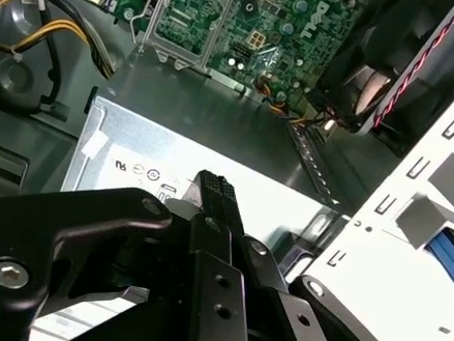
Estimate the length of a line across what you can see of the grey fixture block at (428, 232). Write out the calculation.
Physical size ≈ 4.3 cm
Opposite edges: (414, 247), (449, 212)
Size in the image = √((449 − 414)² + (247 − 212)²) = 49 px
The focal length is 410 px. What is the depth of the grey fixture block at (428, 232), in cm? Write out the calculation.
Distance = focal length × physical size / size in the image = 410 × 4.3 / 49 = 36.0 cm
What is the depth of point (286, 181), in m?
0.218
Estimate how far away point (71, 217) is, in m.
0.095
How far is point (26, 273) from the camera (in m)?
0.074
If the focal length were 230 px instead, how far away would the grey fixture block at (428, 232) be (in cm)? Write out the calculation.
Distance = focal length × physical size / size in the image = 230 × 4.3 / 49 = 20.2 cm
